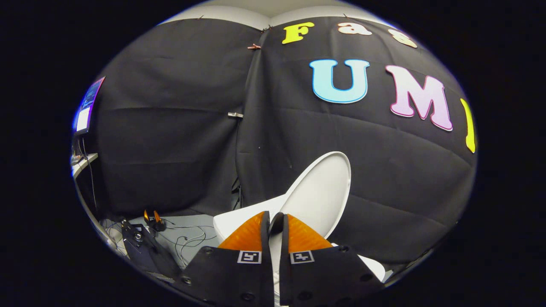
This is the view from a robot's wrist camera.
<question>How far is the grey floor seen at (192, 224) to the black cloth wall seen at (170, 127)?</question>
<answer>around 92.0 centimeters</answer>
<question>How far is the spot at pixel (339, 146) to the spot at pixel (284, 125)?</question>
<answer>around 36.6 centimeters</answer>
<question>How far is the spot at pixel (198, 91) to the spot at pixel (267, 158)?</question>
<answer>around 72.0 centimeters</answer>
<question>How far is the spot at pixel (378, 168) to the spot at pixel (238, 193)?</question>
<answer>around 105.3 centimeters</answer>
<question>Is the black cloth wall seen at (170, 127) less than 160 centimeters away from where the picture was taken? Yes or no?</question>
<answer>yes</answer>
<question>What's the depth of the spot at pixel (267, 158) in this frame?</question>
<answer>around 101.3 centimeters</answer>
